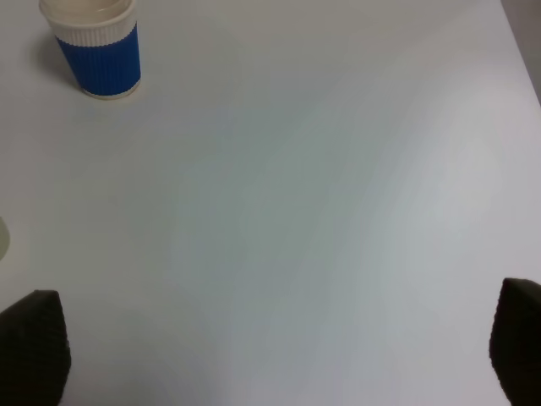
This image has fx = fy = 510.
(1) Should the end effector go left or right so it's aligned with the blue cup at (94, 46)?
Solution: The answer is left.
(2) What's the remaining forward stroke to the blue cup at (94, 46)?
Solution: 33.4 centimeters more.
